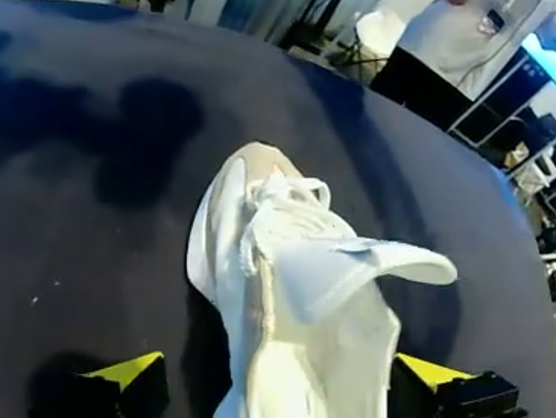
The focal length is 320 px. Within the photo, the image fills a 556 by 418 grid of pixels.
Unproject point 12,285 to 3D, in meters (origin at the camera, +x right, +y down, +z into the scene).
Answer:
(-0.188, 0.048, 0.165)

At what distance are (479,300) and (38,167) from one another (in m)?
0.55

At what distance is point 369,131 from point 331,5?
8.017 ft

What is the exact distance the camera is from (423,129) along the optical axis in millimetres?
594

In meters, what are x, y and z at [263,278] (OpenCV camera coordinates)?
(-0.006, 0.029, 0.133)

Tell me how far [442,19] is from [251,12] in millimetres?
663

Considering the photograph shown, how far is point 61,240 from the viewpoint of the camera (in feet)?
0.66

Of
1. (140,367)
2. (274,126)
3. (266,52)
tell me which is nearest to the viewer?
(140,367)

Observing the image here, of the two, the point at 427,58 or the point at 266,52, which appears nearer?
the point at 266,52

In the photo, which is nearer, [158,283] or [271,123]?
[158,283]

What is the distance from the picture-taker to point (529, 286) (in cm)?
50.4

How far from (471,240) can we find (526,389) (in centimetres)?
27.7

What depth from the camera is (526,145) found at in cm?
274.9

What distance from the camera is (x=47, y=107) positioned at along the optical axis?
0.25 m

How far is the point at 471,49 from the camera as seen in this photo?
2.832 ft

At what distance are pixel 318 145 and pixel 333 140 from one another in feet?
0.11

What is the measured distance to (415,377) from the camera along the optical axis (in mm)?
78

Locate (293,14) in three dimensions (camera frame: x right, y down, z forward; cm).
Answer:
(4.4, -55.9, 79.9)

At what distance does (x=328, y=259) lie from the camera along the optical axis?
109mm

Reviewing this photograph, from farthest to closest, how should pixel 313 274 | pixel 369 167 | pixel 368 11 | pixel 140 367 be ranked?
pixel 368 11
pixel 369 167
pixel 313 274
pixel 140 367

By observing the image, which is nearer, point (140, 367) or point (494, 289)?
point (140, 367)

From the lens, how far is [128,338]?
0.19m

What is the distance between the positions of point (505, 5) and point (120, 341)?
126.3 cm
